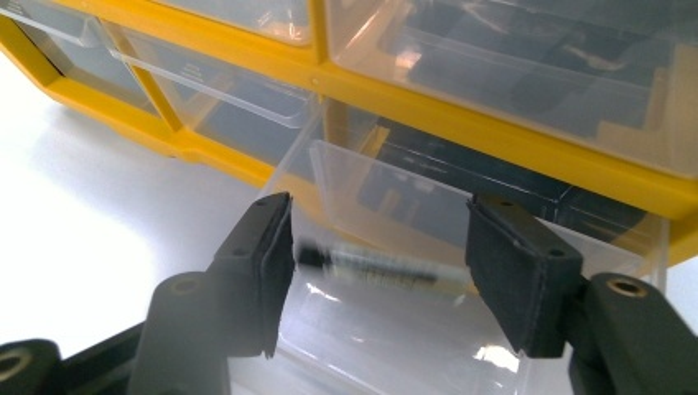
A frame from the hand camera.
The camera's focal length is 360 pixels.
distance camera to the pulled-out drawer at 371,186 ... 5.6 inches
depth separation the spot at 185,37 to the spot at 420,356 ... 1.5 inches
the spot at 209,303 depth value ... 2.4 inches
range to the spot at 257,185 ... 9.0 inches
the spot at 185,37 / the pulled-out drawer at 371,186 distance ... 3.9 inches
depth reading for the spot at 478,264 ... 3.7 inches
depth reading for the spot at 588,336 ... 2.5 inches
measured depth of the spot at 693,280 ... 7.8 inches
